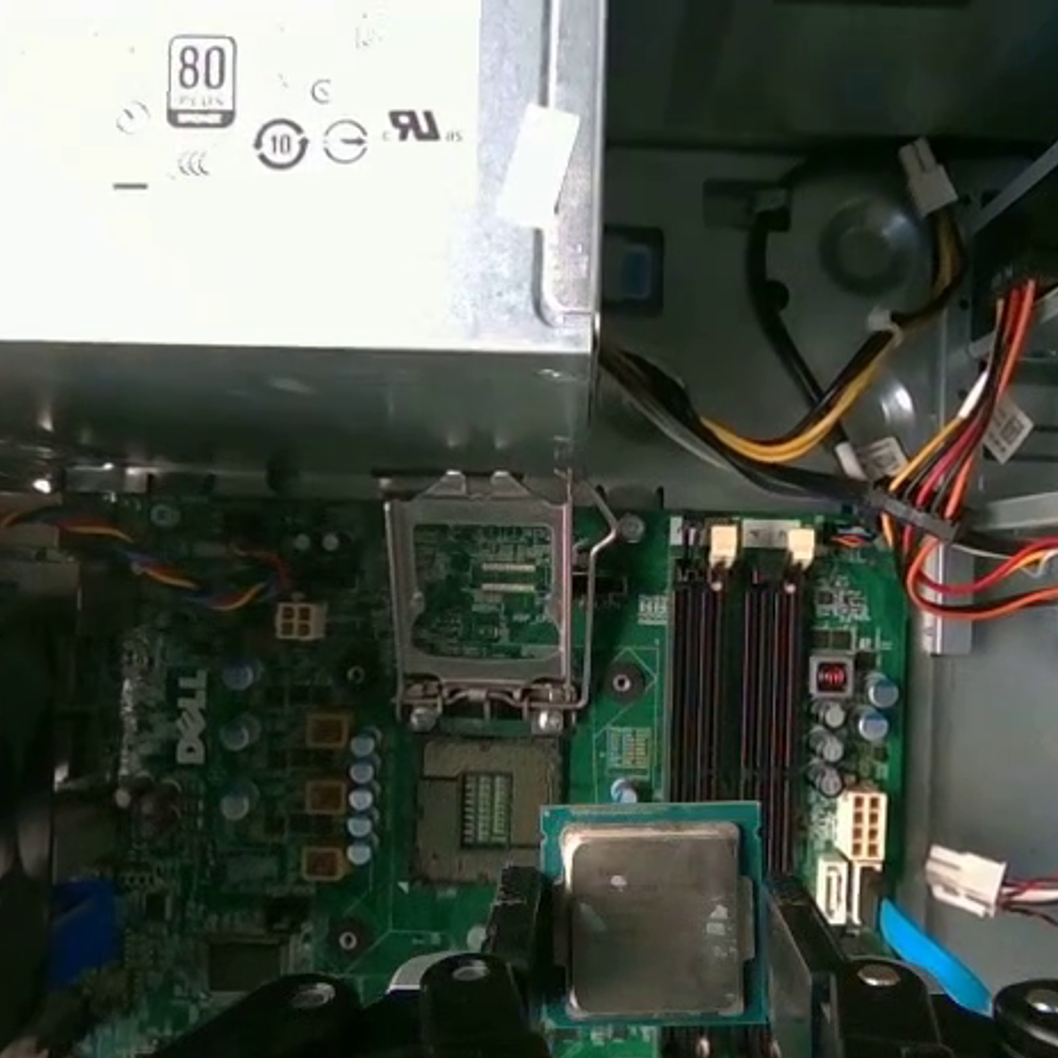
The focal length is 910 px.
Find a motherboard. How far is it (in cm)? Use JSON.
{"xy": [206, 755], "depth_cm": 25.0}
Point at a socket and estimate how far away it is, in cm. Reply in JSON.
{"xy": [479, 799], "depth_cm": 25.1}
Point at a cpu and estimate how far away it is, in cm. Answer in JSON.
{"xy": [653, 920], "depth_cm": 14.7}
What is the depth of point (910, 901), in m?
0.26
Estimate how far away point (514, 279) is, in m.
0.11
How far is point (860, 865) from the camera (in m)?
0.25
